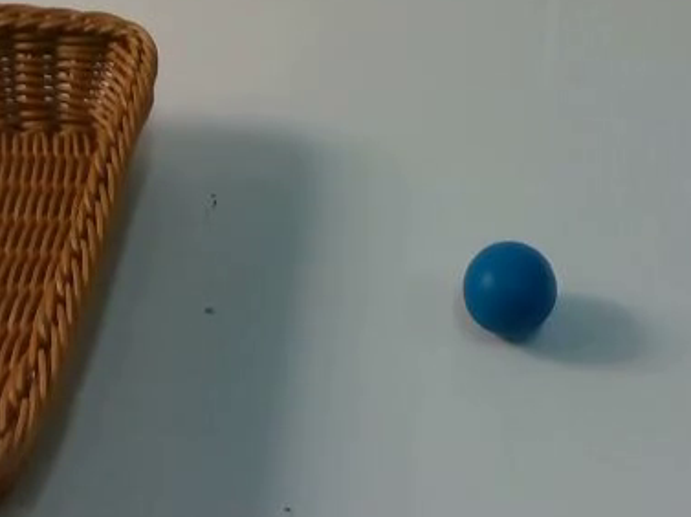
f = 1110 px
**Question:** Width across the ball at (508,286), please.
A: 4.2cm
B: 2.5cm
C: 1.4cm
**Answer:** A

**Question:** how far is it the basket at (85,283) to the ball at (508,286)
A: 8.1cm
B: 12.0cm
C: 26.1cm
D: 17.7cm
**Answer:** D

